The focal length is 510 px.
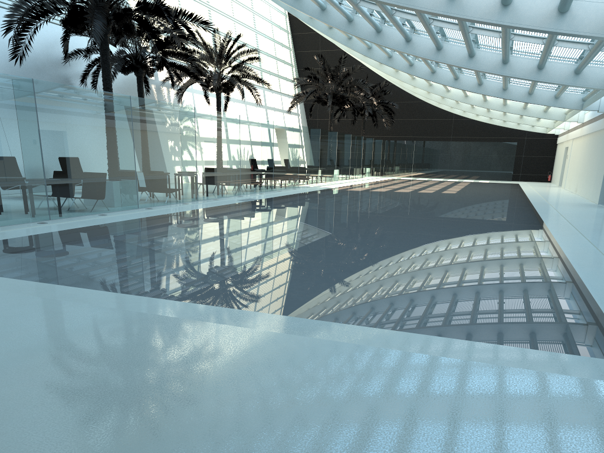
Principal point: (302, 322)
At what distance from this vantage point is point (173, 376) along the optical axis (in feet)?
10.9

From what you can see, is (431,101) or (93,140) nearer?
(93,140)

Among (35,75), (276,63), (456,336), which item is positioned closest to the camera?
(456,336)

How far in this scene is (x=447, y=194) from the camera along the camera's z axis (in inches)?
861

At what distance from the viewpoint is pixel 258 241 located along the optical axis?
8.90 meters

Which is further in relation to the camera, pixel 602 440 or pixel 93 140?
pixel 93 140

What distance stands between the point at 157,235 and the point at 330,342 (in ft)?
20.6

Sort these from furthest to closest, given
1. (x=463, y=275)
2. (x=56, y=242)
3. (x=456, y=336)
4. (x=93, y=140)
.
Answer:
(x=93, y=140)
(x=56, y=242)
(x=463, y=275)
(x=456, y=336)

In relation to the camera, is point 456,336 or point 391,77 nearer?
point 456,336

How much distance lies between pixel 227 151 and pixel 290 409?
1541 cm

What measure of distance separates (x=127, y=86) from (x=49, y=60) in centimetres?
407

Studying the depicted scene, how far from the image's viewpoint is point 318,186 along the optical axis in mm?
24661

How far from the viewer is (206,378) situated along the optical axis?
3.31 m

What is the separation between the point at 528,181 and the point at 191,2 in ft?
83.0

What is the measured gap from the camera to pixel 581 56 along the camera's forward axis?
12.7 m

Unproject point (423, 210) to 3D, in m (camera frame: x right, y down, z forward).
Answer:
(3.53, -3.22, 14.89)

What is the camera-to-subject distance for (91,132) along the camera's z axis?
36.9ft

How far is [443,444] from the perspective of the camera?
2621 mm

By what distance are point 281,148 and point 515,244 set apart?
13707 millimetres

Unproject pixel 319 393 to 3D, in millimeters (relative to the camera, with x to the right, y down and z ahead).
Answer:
(110, 435, 3156)

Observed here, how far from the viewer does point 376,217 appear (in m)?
13.0

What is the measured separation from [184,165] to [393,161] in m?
27.4

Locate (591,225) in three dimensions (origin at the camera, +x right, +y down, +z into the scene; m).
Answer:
(6.76, -2.26, 12.01)
